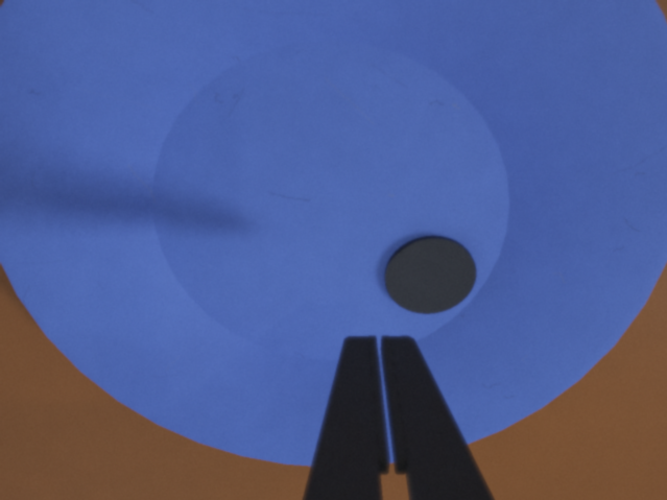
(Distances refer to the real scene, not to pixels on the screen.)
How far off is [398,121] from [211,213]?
53 millimetres

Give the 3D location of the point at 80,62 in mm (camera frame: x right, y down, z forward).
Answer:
(-52, -39, 104)

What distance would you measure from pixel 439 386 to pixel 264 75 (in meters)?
0.101

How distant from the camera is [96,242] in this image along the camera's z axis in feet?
0.420

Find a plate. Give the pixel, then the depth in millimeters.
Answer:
(301, 183), 126 millimeters

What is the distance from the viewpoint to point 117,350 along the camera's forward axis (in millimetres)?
143

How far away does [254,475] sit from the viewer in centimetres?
19.2

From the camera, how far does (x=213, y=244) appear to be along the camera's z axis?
5.32 inches

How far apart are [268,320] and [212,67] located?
0.236 ft

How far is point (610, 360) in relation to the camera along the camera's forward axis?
159 mm

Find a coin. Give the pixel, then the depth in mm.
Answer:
[430, 275], 136 mm

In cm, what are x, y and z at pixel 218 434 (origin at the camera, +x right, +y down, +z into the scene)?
(-3.6, 5.8, 15.8)

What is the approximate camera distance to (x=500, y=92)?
0.110 metres

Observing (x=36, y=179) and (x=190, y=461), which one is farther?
(x=190, y=461)

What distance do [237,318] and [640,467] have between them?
0.518 feet

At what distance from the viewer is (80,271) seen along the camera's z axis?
0.131m

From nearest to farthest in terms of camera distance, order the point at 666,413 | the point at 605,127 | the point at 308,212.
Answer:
the point at 605,127
the point at 308,212
the point at 666,413

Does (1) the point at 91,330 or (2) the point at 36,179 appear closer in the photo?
(2) the point at 36,179

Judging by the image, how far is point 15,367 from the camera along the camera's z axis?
165 millimetres
